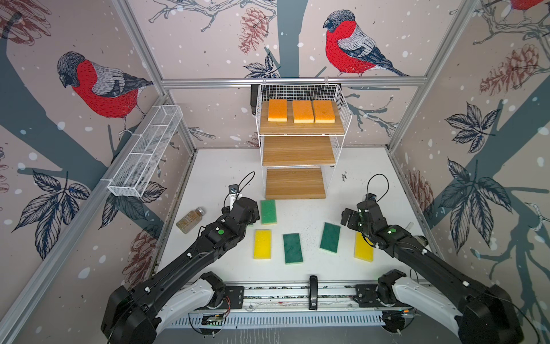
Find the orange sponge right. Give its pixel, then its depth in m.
(324, 112), 0.747 m
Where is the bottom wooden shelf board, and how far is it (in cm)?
(281, 184), 106.0 cm
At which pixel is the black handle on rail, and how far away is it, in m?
(312, 281), 0.750 m
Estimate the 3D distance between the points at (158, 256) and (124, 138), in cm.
50.8
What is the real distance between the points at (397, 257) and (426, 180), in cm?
57.1
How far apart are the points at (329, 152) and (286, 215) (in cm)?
34.5
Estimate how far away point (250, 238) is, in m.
0.89
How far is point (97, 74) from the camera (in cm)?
65.2
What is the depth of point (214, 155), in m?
1.22
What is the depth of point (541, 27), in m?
0.52
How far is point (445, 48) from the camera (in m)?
0.83
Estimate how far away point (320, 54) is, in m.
0.89
